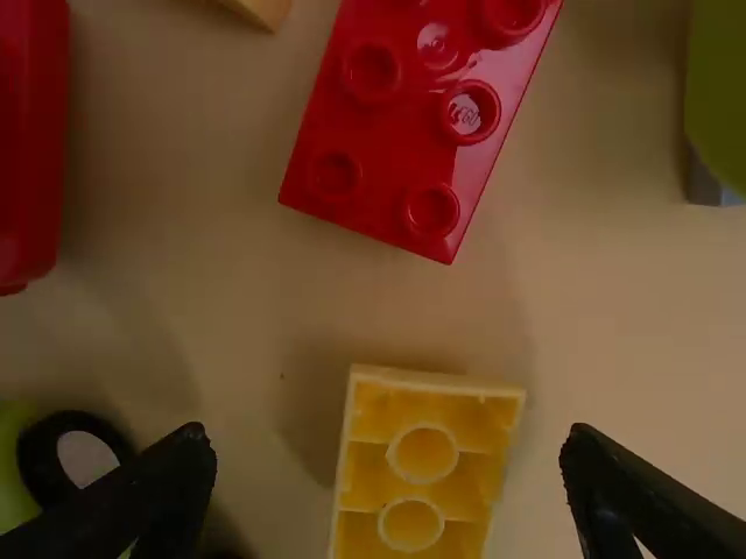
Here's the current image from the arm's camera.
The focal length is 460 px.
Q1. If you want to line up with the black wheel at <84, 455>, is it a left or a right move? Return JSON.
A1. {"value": "left"}

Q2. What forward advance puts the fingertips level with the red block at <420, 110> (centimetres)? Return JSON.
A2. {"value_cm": 0.9}

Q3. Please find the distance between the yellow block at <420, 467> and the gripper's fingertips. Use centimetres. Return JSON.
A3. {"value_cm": 0.9}

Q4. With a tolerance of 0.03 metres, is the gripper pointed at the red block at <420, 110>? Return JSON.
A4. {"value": false}

